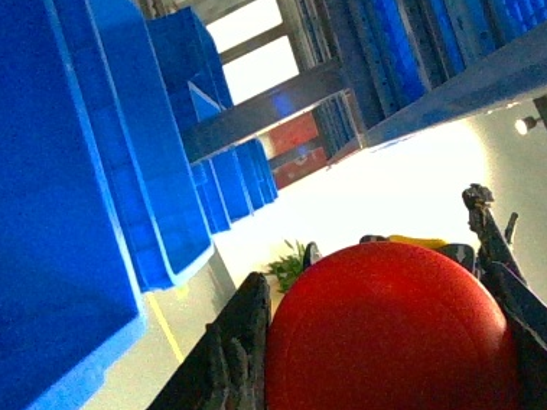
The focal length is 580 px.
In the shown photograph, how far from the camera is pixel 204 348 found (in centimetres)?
7.7

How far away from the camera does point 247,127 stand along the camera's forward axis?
1.04 metres

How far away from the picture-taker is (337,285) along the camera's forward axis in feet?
0.28

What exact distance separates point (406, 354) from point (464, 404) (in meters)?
0.01

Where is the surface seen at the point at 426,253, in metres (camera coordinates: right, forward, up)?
(0.024, 0.088, -0.007)

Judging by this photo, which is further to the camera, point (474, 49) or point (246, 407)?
point (474, 49)

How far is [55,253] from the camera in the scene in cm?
41.7

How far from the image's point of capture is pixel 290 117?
41.04 inches

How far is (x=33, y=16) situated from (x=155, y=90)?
0.46 m

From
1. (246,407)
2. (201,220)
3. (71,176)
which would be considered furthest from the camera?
(201,220)

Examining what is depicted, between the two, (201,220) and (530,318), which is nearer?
(530,318)

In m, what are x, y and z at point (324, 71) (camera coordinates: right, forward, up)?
(0.092, 1.022, 0.241)

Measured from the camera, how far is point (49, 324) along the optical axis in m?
0.42

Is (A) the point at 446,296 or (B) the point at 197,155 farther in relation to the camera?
(B) the point at 197,155

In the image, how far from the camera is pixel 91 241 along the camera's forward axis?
0.42 m

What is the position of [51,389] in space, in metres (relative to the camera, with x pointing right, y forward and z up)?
(-0.113, 0.309, -0.093)

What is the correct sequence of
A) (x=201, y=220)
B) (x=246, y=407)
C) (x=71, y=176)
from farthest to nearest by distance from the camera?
(x=201, y=220) → (x=71, y=176) → (x=246, y=407)

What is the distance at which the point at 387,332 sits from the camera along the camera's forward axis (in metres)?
0.08

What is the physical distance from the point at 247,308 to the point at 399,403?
25 mm

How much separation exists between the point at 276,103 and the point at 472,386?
994 mm

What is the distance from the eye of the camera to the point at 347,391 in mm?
82
